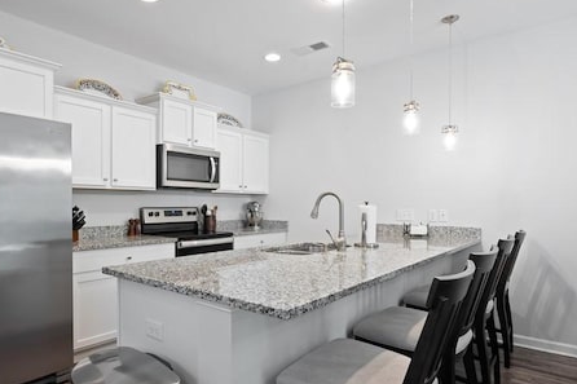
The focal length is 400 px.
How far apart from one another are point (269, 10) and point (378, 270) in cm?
219

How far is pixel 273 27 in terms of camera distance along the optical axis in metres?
3.26

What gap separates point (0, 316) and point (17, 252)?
371 millimetres

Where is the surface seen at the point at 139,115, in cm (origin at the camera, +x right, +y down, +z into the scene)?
(-138, -70, 353)

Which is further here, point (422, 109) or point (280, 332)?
point (422, 109)

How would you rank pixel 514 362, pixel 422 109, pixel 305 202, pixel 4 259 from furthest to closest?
pixel 305 202 → pixel 422 109 → pixel 514 362 → pixel 4 259

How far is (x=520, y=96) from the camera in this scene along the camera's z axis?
138 inches

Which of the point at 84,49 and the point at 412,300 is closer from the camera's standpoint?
the point at 412,300

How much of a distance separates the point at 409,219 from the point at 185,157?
2.30 metres

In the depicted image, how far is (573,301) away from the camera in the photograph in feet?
10.8

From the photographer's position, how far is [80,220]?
3.00m

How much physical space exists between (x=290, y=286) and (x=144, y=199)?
2958 mm

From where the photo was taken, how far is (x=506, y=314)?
315 cm

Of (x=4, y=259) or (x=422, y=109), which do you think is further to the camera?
(x=422, y=109)

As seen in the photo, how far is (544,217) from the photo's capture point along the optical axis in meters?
3.40

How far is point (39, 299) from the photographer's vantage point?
229 centimetres

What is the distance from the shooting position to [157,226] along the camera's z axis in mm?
3928

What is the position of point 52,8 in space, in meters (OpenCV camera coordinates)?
(-1.74, -1.35, 2.79)

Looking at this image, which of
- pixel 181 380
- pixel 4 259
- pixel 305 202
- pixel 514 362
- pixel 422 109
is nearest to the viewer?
pixel 181 380

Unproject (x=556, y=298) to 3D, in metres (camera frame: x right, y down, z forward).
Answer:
(2.10, 0.85, 3.34)

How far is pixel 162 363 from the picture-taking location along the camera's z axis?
1352 mm

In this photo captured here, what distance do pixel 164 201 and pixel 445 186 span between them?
2.77 meters

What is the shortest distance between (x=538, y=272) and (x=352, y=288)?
2.78m
